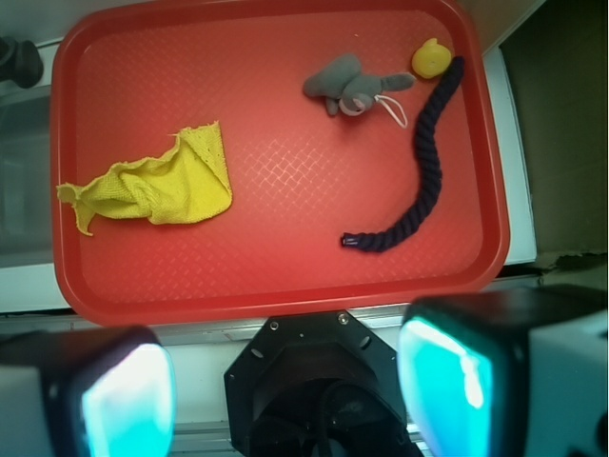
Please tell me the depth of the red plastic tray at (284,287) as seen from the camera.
28.9 cm

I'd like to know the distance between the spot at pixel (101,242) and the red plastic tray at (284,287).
17.7 cm

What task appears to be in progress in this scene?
Picking up or sorting small objects

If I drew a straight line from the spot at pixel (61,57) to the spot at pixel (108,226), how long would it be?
17.5 cm

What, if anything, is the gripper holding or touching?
Nothing visible

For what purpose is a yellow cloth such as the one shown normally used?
Wiping or cleaning surfaces

